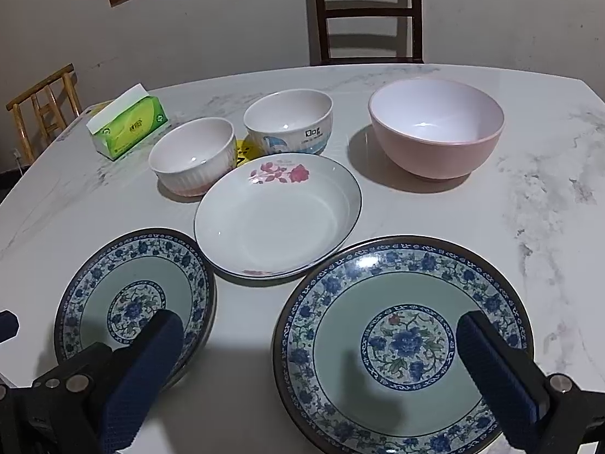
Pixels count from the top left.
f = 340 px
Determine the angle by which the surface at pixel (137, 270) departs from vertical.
Roughly 83°.
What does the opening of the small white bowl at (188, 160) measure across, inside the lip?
Roughly 4.3 inches.
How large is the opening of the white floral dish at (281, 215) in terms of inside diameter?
Roughly 6.2 inches.
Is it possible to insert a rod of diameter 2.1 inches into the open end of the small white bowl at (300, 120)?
Yes.
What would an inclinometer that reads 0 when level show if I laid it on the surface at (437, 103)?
Roughly 76°.
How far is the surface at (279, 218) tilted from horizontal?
Roughly 1°.
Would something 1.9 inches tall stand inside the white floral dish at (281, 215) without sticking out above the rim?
No.
